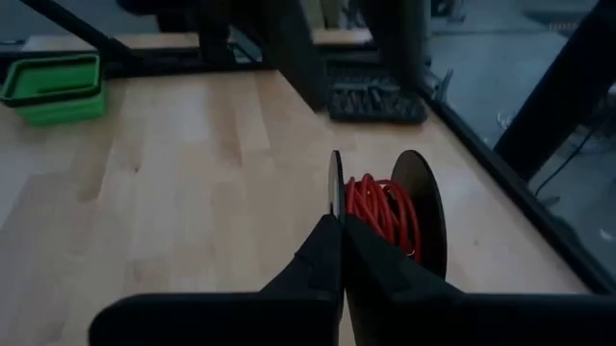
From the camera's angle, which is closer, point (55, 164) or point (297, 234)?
point (297, 234)

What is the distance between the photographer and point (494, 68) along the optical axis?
254.4 cm

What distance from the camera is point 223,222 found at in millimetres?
357

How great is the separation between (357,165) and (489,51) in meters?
3.01

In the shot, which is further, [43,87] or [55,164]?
[43,87]

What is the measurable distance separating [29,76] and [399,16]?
579 millimetres

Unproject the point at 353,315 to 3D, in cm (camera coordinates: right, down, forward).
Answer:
(1.2, 3.9, 8.5)

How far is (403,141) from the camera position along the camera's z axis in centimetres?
49.2

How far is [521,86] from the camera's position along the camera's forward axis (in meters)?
2.36

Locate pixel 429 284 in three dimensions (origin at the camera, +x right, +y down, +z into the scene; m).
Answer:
(0.023, 0.021, 0.061)

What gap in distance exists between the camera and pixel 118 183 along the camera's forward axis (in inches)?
15.05

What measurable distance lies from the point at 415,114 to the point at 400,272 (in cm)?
48.7

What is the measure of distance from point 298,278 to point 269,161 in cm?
37.5

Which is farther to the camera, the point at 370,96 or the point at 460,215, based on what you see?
the point at 370,96

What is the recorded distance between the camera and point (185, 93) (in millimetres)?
529

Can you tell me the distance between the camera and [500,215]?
0.40 m

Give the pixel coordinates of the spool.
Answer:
(383,213)

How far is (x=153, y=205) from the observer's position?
14.34 inches
